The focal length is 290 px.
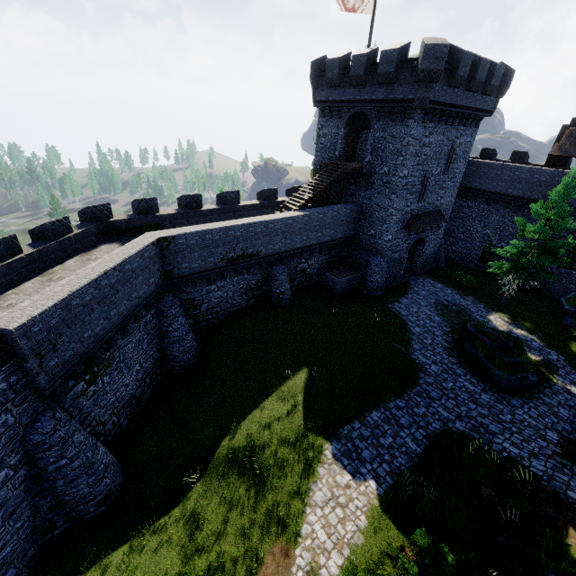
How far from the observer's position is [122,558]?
10695 millimetres

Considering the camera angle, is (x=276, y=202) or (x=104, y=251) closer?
(x=104, y=251)

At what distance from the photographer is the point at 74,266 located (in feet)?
46.3

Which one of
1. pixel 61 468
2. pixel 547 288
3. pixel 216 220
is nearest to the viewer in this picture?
pixel 61 468

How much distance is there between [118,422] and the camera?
14.7m

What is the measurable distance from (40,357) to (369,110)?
24.5m

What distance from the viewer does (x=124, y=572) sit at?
33.8ft

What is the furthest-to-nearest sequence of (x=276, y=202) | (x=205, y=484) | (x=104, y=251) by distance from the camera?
1. (x=276, y=202)
2. (x=104, y=251)
3. (x=205, y=484)

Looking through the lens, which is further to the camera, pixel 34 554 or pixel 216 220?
pixel 216 220

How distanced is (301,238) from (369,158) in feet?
27.5

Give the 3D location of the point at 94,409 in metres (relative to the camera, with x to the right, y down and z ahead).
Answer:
(-8.69, 5.49, 12.96)

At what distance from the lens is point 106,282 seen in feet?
39.4

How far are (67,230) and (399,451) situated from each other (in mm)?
19306

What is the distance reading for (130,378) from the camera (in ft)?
50.3

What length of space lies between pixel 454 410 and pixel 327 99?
24.3 m

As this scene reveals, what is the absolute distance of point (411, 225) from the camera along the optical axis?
78.2ft

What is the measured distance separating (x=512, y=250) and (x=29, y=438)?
97.7 feet

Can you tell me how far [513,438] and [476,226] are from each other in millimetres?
24401

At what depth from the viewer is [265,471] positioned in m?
12.3

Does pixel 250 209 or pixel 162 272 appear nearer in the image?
pixel 162 272

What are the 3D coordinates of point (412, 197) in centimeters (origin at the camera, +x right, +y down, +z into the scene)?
(993, -721, 2295)

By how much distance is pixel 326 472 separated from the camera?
11852 mm

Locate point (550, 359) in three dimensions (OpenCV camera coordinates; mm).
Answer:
(16838, 4592, 18484)
